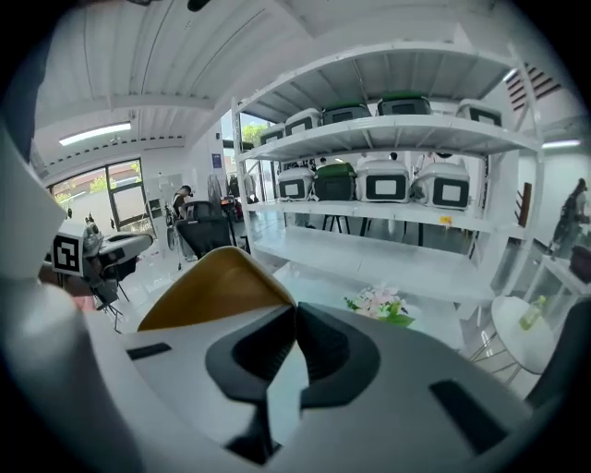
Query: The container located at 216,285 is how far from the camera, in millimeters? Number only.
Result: 141
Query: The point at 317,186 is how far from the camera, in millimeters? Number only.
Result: 939
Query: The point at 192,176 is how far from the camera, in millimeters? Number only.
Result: 3105
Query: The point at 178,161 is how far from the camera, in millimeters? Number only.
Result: 2735
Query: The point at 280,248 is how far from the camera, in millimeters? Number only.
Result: 1187
